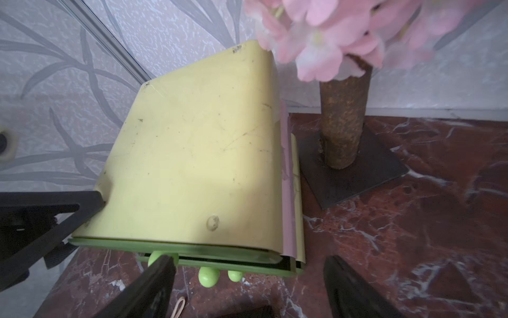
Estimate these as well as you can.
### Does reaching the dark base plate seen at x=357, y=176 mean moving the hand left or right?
right

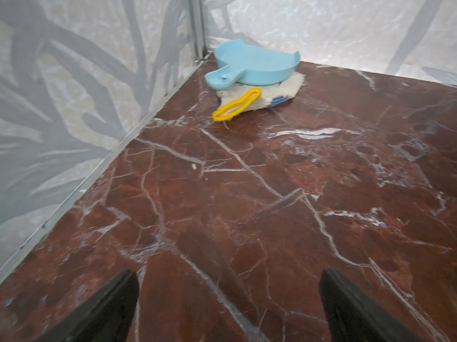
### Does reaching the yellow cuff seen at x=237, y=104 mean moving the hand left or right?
right

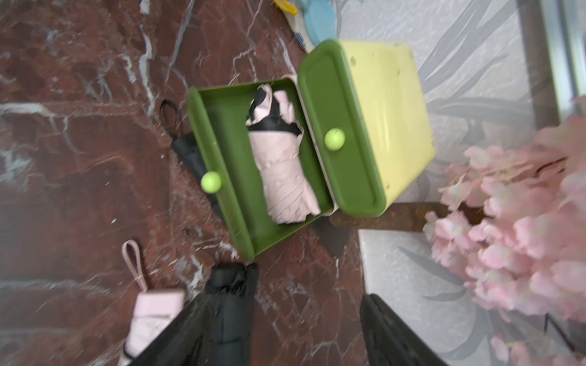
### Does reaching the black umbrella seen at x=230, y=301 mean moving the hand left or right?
left

